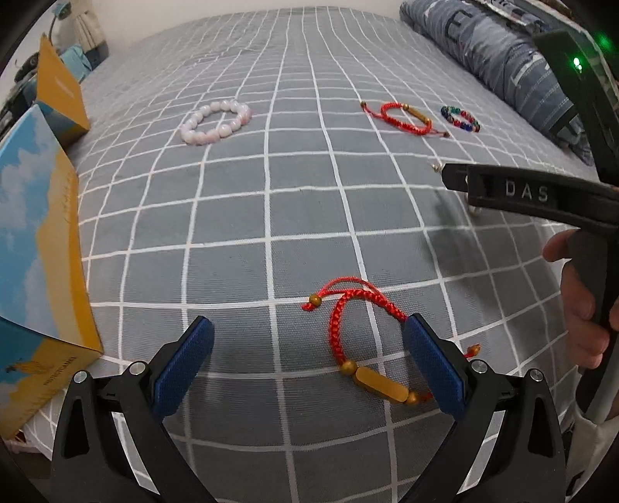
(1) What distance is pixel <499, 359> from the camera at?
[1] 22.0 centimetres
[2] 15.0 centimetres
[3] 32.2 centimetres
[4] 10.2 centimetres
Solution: [4]
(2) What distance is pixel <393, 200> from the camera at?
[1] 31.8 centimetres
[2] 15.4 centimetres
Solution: [2]
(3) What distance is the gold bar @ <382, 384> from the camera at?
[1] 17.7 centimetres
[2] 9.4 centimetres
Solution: [2]
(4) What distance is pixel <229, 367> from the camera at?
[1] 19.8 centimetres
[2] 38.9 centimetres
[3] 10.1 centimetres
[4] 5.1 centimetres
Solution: [3]
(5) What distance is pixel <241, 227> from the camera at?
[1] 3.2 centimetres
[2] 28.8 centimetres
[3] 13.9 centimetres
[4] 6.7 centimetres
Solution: [3]
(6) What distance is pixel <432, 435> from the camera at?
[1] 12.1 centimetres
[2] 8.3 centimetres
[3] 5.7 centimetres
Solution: [2]
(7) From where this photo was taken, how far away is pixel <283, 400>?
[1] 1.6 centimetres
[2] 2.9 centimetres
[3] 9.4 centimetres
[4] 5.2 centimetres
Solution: [3]
